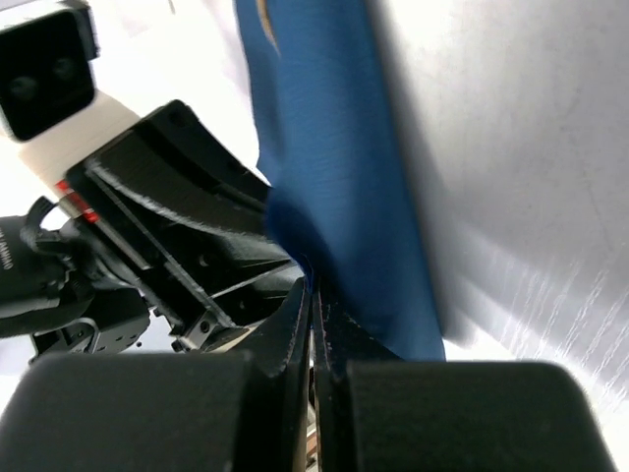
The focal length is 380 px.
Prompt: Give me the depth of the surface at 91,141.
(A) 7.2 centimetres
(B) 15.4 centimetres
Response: B

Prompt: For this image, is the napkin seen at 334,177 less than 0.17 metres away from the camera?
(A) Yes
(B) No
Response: A

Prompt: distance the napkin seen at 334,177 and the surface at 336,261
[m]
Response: 0.028 metres.

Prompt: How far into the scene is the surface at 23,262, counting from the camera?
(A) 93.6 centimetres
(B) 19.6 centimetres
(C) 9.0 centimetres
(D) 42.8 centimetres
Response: B

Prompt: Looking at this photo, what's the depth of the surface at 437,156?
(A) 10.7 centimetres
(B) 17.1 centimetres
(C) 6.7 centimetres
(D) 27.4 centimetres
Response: A

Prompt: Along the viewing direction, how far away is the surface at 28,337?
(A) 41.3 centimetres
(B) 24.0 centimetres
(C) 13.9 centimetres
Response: B

